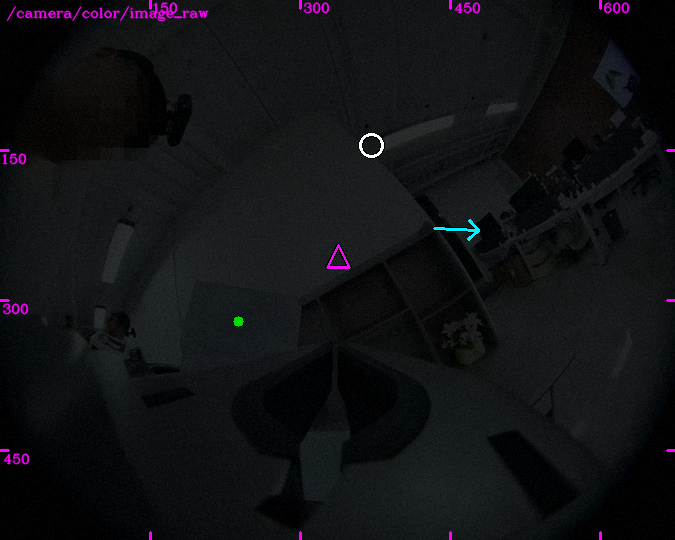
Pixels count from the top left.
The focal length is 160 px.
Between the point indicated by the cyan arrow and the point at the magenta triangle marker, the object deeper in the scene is the point indicated by the cyan arrow.
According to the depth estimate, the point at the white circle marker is 184 centimetres from the camera.
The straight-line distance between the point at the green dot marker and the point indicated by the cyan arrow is 401 centimetres.
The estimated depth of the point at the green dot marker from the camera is 25 centimetres.
